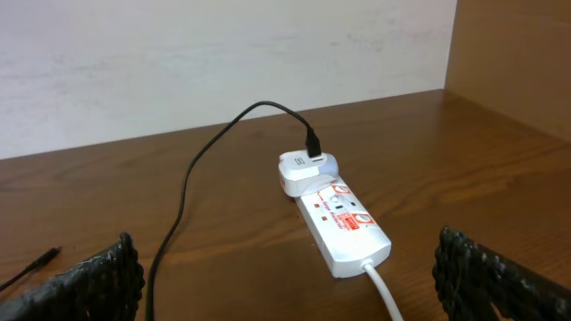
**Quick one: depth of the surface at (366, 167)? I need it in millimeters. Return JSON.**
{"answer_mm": 442}

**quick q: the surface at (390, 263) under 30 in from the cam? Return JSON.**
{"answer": true}

